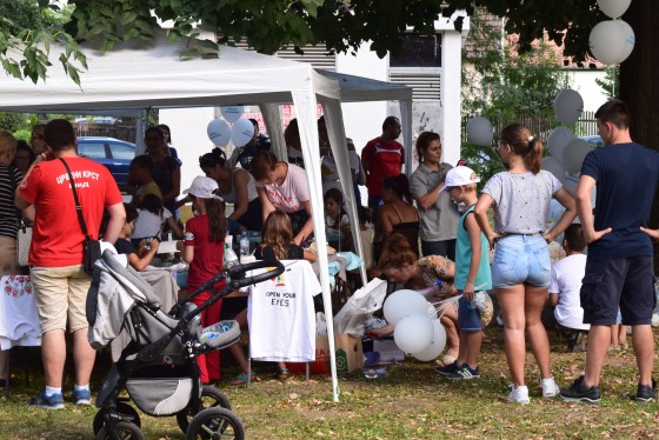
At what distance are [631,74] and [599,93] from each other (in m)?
36.9

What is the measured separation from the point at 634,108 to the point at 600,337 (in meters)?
4.68

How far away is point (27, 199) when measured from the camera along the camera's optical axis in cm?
795

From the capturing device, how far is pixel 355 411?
25.8 feet

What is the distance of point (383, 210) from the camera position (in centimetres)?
1100

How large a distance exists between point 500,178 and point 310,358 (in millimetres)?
1971

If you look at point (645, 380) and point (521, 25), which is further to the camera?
point (521, 25)

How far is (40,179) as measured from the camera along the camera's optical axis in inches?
310

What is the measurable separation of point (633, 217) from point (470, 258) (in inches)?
49.7

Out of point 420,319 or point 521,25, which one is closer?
point 420,319

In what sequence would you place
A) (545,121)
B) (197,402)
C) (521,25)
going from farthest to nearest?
1. (545,121)
2. (521,25)
3. (197,402)

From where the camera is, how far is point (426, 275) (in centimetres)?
941

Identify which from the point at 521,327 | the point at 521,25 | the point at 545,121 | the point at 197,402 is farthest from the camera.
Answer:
the point at 545,121

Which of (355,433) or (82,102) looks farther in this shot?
(82,102)

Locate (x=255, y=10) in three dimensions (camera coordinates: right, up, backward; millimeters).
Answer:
(-524, 1496, -8700)

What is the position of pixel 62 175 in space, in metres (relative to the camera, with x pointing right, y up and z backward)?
(-1.71, 0.28, -7.86)

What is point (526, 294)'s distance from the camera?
308 inches

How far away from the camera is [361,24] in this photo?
12.3 m

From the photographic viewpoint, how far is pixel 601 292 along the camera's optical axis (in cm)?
758

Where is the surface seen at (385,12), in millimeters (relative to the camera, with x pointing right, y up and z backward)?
(557, 2069, -12138)

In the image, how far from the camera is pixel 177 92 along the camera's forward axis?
27.4 feet

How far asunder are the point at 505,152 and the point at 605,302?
115 cm

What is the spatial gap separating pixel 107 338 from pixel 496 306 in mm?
5765
